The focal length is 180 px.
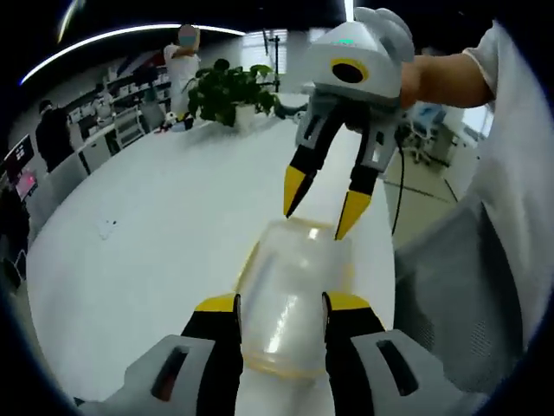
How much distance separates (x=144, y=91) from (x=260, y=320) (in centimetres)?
425.8

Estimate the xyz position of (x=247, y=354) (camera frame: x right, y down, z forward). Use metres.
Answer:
(-0.041, 0.176, 0.167)

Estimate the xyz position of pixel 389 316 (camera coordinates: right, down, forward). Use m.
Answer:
(0.155, 0.154, 0.196)

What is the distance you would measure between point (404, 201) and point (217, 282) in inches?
75.31

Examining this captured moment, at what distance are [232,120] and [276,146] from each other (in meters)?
0.224

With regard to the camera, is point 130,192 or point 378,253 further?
point 130,192

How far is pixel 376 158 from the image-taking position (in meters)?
0.138

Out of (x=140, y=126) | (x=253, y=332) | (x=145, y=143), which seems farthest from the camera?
(x=140, y=126)

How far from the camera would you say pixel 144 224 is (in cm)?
31.4

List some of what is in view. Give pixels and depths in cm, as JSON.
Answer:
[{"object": "round white table", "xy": [156, 235], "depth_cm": 29.6}]

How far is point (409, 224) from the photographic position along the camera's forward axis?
1.357 m

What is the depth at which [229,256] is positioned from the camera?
0.274 m

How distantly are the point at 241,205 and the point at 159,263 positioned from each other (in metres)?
0.194

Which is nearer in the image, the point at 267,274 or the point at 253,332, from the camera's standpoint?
the point at 253,332

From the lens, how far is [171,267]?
25.0cm

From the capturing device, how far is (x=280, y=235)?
30.9cm

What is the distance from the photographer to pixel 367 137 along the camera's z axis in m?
0.138

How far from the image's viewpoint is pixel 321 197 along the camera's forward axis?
1.265ft
